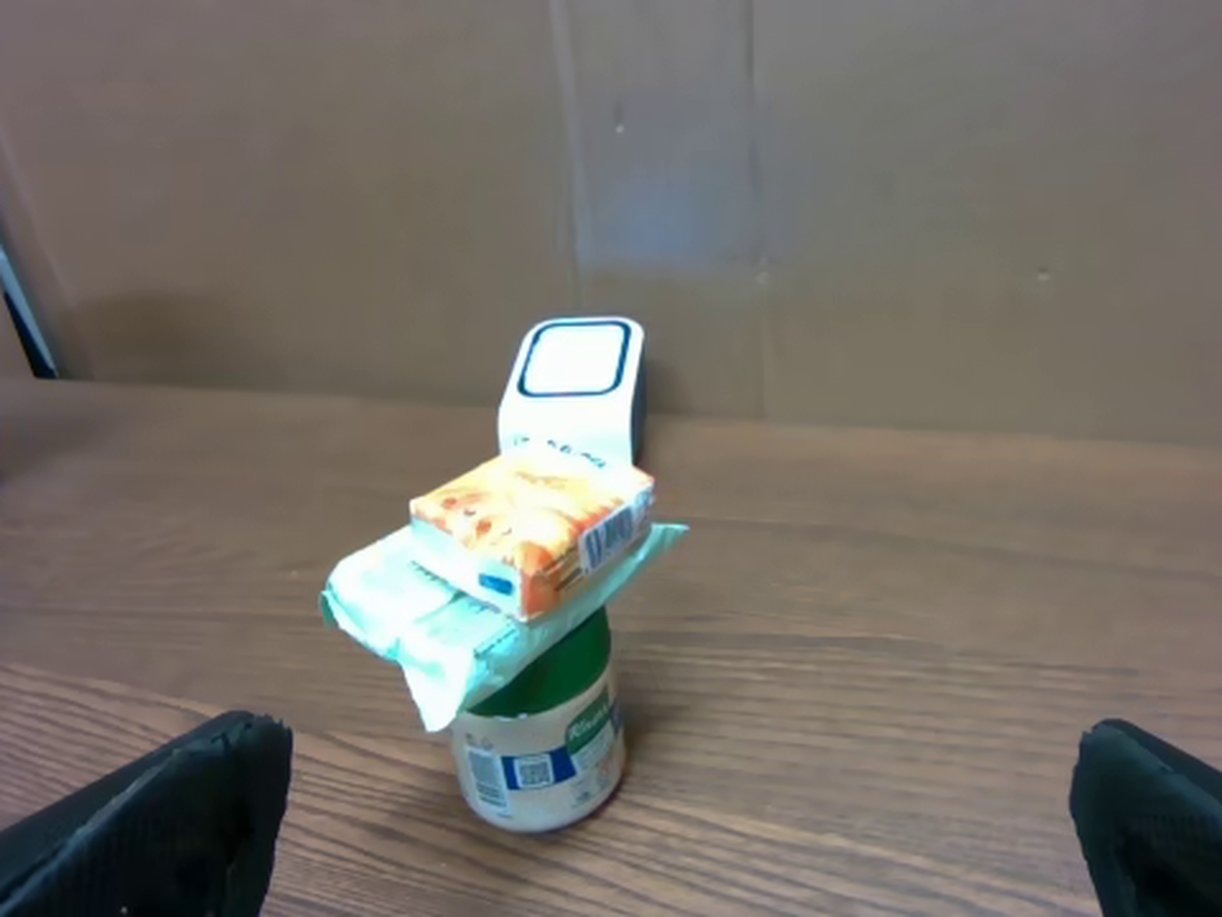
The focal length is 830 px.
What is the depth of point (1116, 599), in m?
0.414
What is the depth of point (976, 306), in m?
0.568
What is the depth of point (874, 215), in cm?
56.6
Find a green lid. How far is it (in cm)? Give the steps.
Location: (568, 666)
Edges: (503, 718), (610, 635)
Apparent size = √((610 − 503)² + (718 − 635)²) = 135 px
Physical size ≈ 4.7 cm
Depth = focal length × physical size ÷ apparent size = 830 × 4.7 ÷ 135 = 28.9 cm
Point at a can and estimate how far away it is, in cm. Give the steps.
Location: (540, 755)
Edges: (471, 803), (614, 697)
Apparent size = √((614 − 471)² + (803 − 697)²) = 178 px
Physical size ≈ 6.7 cm
Depth = focal length × physical size ÷ apparent size = 830 × 6.7 ÷ 178 = 31.2 cm
